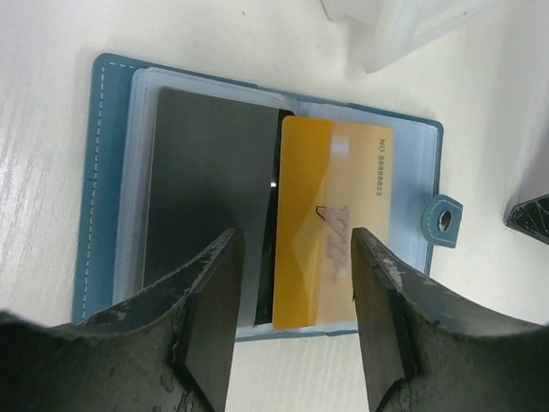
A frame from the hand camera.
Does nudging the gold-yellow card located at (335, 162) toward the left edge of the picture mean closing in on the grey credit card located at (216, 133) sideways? yes
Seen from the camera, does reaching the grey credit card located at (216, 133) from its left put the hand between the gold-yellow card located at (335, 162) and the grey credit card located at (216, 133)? no
